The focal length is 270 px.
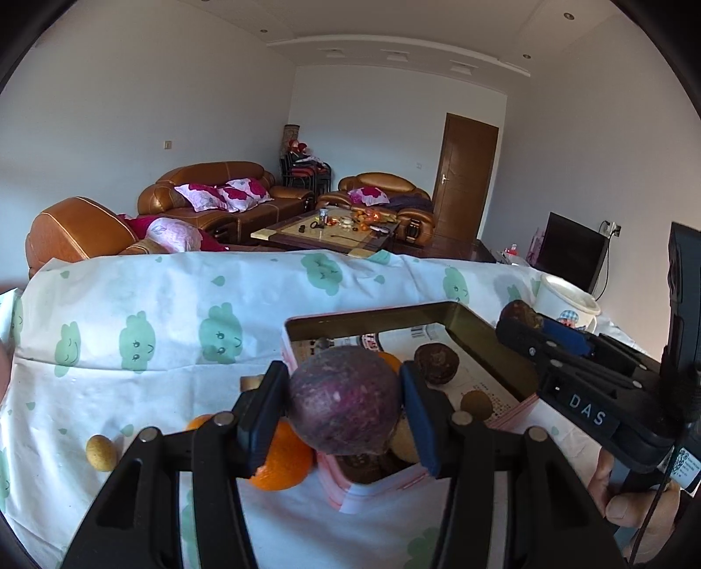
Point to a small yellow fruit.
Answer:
[101,453]

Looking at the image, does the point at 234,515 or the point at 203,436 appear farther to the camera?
the point at 203,436

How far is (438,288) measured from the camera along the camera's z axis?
323mm

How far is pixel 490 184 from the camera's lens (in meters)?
3.597

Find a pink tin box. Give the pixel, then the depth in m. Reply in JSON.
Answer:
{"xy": [373, 493], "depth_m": 0.106}

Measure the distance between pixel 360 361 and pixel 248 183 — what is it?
3.113 meters

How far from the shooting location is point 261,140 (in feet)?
11.010

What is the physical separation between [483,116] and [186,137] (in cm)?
421.2

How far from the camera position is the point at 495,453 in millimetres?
62

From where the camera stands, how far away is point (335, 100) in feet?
11.586

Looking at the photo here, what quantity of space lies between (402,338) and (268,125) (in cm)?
430.1

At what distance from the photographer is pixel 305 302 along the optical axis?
266 millimetres

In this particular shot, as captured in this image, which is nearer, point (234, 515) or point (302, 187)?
point (234, 515)

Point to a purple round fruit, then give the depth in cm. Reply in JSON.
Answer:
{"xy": [346, 401], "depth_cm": 9.1}

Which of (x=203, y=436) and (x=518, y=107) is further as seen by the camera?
(x=518, y=107)

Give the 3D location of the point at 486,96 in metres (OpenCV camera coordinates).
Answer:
(2.322, -3.278, 2.911)

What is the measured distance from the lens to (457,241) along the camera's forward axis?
412.2 centimetres

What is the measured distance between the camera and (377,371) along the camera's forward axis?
100 mm

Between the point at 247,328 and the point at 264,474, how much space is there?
0.496 ft

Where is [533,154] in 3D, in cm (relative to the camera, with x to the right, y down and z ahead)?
(237.3, -180.4, 233.4)
